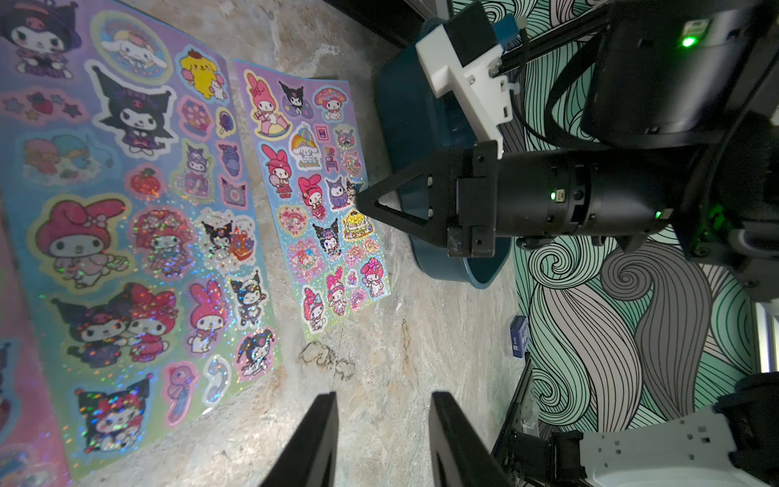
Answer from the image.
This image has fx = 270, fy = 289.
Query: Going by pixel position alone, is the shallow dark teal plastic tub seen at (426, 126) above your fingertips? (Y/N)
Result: Y
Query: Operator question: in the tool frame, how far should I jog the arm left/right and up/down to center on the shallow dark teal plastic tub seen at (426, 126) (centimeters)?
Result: right: 3.8 and up: 6.9
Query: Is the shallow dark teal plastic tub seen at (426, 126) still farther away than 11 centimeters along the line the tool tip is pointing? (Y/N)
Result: Y
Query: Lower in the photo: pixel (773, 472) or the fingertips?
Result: pixel (773, 472)
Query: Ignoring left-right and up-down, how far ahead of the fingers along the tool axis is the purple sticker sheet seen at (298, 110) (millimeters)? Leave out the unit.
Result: 151
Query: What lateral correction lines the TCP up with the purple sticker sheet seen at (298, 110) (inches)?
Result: left: 2.4
